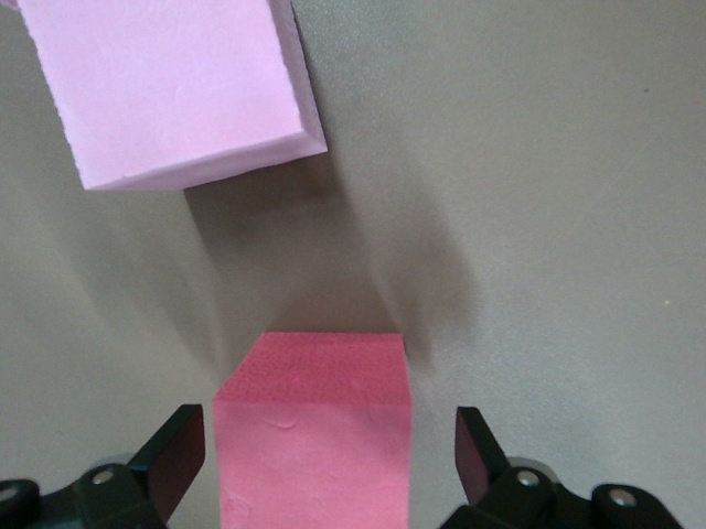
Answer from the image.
1. Give the straight-line distance between the pink block located at (x=312, y=413) and the tool tip. [cm]
The gap is 5 cm.
